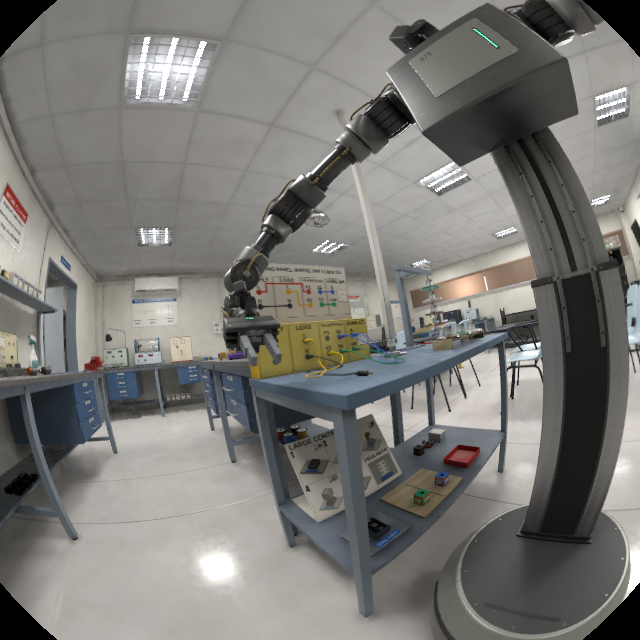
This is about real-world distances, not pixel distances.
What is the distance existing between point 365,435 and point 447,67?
3.861 ft

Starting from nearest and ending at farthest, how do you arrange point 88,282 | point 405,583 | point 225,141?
point 405,583, point 225,141, point 88,282

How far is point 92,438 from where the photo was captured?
1.467m

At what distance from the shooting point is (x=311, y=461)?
774 mm

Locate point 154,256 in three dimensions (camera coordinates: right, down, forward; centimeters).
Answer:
(-269.5, -103.4, 335.5)

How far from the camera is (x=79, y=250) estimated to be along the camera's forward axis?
233.4 centimetres

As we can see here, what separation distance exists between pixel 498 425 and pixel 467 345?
4.239 feet

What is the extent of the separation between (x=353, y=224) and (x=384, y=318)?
2698mm

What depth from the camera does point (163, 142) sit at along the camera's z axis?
1.361 metres

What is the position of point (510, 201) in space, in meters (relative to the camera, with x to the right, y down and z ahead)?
(3.000, -1.866, 2.807)

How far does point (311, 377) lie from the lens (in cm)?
64.5

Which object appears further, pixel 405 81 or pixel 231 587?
pixel 231 587

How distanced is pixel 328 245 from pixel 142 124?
356.7cm

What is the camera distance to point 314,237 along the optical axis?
12.773ft

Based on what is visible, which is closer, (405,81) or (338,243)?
(405,81)

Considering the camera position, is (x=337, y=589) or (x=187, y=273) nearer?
(x=337, y=589)

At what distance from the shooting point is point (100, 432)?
6.862 feet

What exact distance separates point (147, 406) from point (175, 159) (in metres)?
4.033

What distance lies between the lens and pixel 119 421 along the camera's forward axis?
269.6 centimetres

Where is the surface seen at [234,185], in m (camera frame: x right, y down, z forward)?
(-0.885, -1.393, 2.222)

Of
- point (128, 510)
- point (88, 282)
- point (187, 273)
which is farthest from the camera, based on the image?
point (187, 273)

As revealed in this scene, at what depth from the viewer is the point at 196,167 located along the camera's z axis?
1.797 m

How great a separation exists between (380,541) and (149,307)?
15.893 ft
